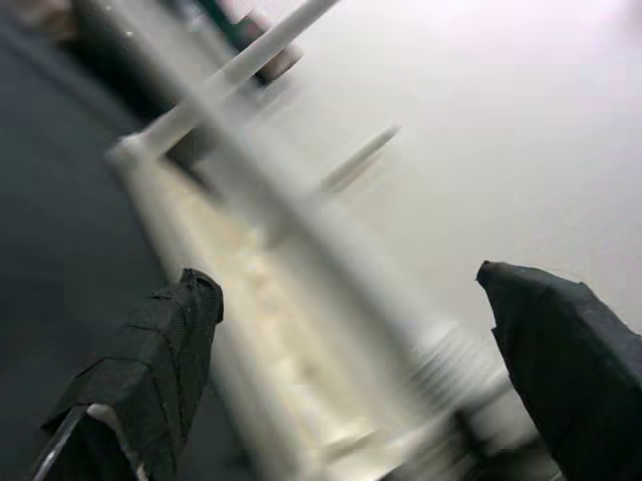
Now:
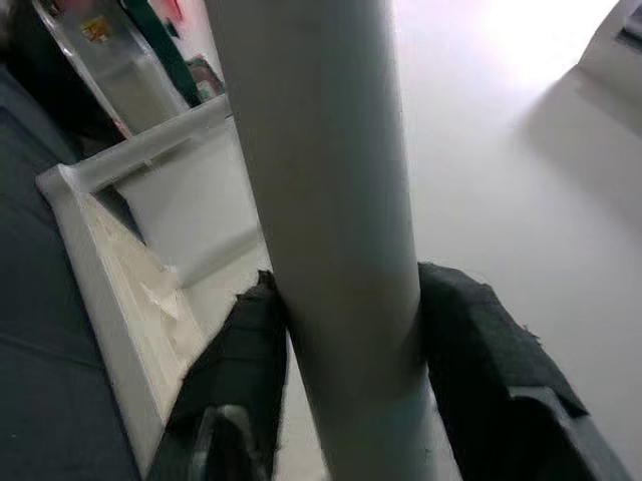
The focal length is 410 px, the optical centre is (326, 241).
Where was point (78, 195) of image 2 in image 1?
[145, 163]
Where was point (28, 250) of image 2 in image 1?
[100, 214]
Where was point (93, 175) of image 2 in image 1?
[157, 140]
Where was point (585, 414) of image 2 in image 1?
on the gripper
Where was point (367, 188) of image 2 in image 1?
moved
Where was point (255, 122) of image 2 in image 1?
on the gripper
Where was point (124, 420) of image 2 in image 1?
[215, 375]
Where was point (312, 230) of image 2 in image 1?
moved
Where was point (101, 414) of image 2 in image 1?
hidden
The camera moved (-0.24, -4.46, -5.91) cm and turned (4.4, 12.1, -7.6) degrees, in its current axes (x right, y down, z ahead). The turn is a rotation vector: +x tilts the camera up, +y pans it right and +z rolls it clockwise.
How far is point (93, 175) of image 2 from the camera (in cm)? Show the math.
In image 1: (157, 140)
Lens distortion: small
With the camera's turn undone = (157, 140) rotated by (-4.4, -12.1, 7.6) degrees = (64, 134)
Parallax in y = 134 - 175 = -41 px
Pixels from centre = 134 - 241 = -107 px
Depth = (focal length * move down - pixels from centre * move ahead) / parallax = (410 * (-4.46) - (-107) * (-5.91)) / (-41) = (-1828.6 - 632.37) / (-41) = -2460.97 / (-41) = 60.0 cm
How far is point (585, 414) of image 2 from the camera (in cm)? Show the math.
In image 1: it moves with the camera, so can't triangulate
Depth by eye ≈ 5.9 cm
